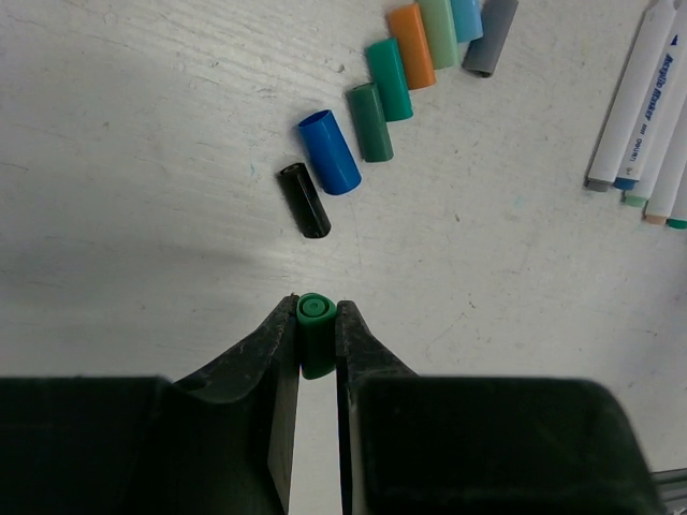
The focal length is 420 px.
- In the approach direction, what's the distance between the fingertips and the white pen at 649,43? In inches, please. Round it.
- 6 in
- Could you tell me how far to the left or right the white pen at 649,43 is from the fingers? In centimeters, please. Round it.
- 17 cm to the right
